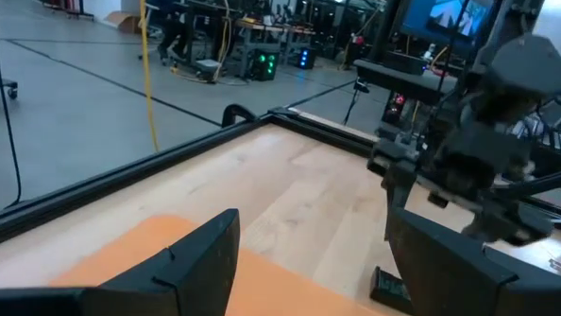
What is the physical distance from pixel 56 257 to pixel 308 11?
6122 millimetres

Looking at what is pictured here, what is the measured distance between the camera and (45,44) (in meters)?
4.25

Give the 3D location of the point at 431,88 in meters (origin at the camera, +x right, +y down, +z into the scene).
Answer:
(0.471, -0.217, 0.950)

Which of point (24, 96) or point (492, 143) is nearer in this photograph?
point (492, 143)

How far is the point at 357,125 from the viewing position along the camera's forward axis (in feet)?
11.78

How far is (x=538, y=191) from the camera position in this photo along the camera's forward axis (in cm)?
54.2

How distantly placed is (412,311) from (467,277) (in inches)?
10.73

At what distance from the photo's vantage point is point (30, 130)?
2181 mm

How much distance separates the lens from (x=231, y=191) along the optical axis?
43.1 cm

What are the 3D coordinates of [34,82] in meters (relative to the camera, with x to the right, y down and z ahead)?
(-2.375, -0.724, 2.977)

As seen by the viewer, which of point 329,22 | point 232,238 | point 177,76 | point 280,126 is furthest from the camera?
point 329,22

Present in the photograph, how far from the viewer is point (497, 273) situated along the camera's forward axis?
6.0cm

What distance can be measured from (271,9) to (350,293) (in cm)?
537.1

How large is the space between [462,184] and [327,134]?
0.40 meters

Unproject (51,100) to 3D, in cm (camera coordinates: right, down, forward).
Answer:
(-201.2, -50.1, 270.4)

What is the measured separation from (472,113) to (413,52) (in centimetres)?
85.2

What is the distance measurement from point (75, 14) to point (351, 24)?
16.962ft

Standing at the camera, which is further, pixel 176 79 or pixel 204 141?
pixel 176 79

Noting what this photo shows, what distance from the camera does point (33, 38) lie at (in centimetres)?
440.0

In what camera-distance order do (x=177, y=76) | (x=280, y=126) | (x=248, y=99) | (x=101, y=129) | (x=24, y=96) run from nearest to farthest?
(x=280, y=126), (x=101, y=129), (x=24, y=96), (x=248, y=99), (x=177, y=76)

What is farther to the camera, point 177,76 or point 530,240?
point 177,76

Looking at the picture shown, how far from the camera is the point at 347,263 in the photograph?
345 millimetres

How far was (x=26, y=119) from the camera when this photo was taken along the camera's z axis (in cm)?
229.7
